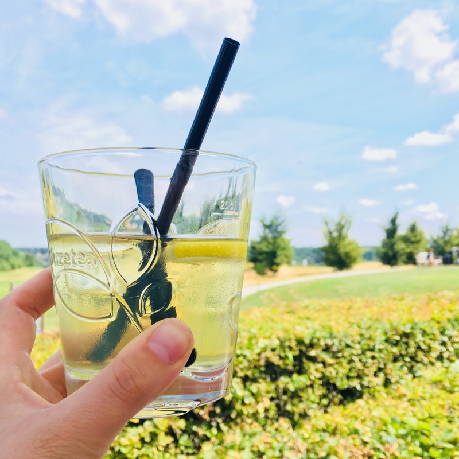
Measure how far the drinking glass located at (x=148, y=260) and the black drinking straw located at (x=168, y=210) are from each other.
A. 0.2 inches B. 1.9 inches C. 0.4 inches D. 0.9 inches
D
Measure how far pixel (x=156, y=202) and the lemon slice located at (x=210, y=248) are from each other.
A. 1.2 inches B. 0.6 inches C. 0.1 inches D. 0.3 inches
A
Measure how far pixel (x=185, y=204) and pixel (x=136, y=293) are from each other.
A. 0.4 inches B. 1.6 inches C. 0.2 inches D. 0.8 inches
B
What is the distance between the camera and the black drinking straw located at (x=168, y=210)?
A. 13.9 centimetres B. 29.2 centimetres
B
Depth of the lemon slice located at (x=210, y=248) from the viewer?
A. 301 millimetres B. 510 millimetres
A
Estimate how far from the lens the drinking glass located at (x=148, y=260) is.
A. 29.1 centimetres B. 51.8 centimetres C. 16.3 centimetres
A
